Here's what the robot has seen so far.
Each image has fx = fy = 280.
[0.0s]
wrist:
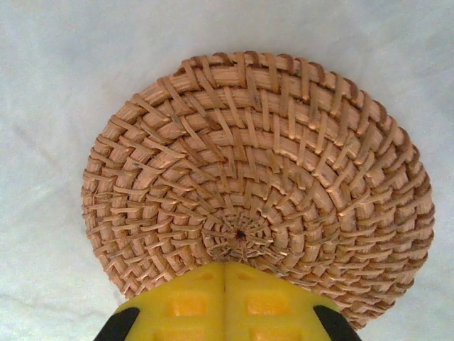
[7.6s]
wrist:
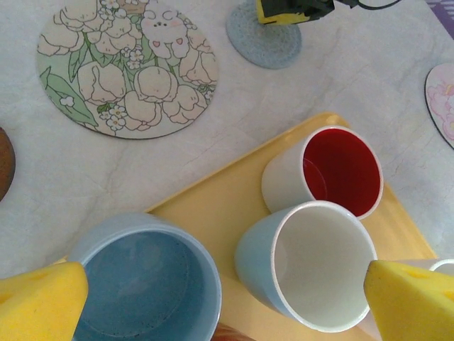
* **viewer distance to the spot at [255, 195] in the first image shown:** 8.2 cm.
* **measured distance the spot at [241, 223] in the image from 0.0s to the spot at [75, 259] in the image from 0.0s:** 6.9 cm.
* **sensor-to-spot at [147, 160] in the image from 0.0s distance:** 8.1 cm.
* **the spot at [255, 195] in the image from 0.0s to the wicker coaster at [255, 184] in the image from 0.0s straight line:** 0.3 cm.
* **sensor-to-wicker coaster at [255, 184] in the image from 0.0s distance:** 8.1 cm.
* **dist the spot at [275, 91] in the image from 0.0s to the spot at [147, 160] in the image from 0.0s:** 4.0 cm.
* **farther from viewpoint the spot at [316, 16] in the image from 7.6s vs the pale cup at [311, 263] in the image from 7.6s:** The spot at [316, 16] in the image from 7.6s.
